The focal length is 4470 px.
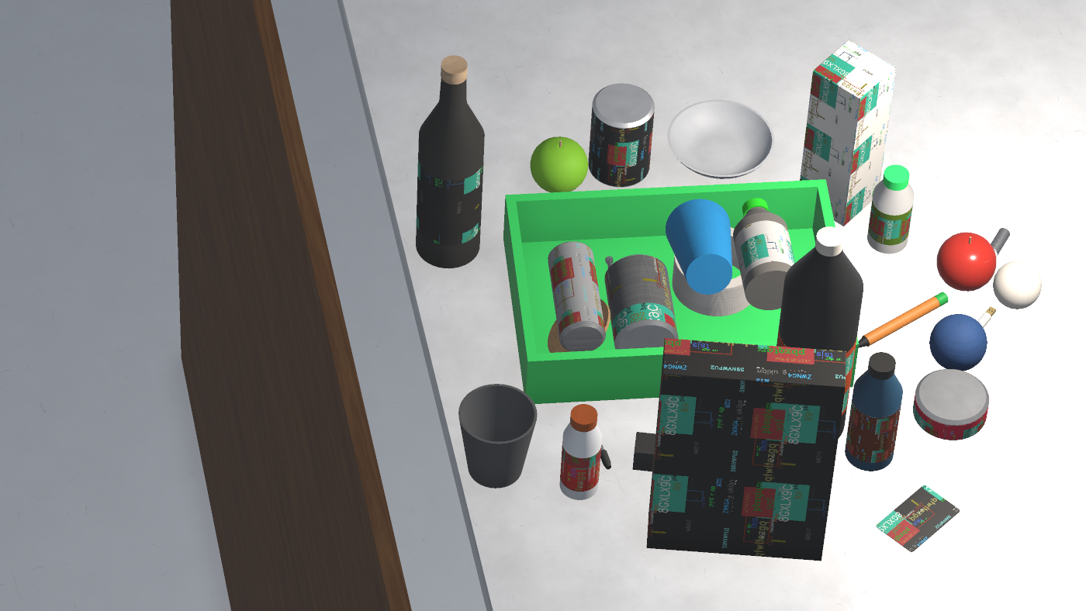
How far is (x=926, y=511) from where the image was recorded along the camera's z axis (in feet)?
16.524

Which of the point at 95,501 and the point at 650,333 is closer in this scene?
the point at 650,333

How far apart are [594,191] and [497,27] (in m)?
0.371

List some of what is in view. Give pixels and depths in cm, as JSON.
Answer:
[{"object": "box", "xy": [848, 127], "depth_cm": 520.9}, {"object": "can", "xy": [951, 404], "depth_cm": 509.9}]

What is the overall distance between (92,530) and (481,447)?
1.307m

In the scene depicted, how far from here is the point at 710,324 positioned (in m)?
5.209

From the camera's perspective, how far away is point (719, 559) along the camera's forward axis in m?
4.979

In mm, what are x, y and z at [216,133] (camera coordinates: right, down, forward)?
(-397, -209, 5435)

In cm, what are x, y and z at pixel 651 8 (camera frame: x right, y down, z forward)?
(13.5, -37.0, 556.1)

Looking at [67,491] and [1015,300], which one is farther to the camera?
[67,491]

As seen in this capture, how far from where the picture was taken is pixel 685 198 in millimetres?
5255

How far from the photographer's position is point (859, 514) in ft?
16.504

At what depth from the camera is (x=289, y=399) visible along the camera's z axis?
4.982m

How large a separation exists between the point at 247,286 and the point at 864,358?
0.737 metres

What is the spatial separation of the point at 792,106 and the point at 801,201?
213 mm

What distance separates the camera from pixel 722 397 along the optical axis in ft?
15.703

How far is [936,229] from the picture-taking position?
209.78 inches
